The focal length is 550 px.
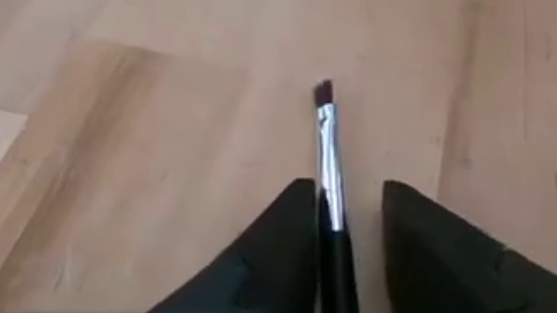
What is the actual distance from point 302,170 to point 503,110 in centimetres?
4.7

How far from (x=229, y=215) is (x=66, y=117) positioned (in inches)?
1.51

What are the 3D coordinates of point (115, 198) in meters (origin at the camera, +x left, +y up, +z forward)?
(0.030, -0.008, 0.104)

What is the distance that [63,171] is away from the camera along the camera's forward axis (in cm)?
10.5

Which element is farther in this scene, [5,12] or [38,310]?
[5,12]

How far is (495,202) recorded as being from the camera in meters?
0.106

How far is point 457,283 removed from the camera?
6.8cm

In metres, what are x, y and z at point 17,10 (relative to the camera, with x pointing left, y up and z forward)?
(0.059, 0.033, 0.123)

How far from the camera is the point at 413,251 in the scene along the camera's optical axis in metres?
0.083

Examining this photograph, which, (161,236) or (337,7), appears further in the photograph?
(337,7)

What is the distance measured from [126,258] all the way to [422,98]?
0.226ft

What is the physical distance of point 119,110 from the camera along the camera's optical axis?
112 millimetres

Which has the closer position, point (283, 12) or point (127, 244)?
point (127, 244)

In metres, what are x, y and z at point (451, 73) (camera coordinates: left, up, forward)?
(-0.040, 0.019, 0.123)

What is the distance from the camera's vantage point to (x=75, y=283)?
0.320 ft

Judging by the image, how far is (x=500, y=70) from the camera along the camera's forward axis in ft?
0.403

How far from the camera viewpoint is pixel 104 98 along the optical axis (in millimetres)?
113

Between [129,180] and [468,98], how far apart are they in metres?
0.073

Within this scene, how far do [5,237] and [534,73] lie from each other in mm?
114

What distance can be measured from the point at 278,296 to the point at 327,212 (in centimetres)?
3.7

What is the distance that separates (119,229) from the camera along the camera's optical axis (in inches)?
4.00
